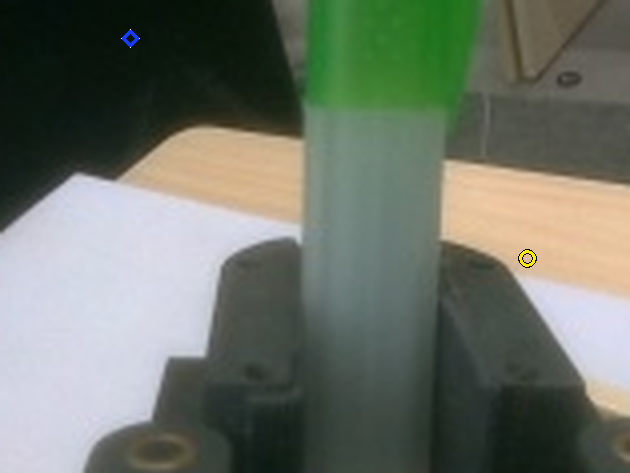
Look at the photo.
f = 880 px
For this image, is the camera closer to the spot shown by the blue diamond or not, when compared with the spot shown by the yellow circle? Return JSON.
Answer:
{"estimate": false}
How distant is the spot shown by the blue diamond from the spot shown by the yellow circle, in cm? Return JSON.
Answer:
{"estimate_cm": 81.7}
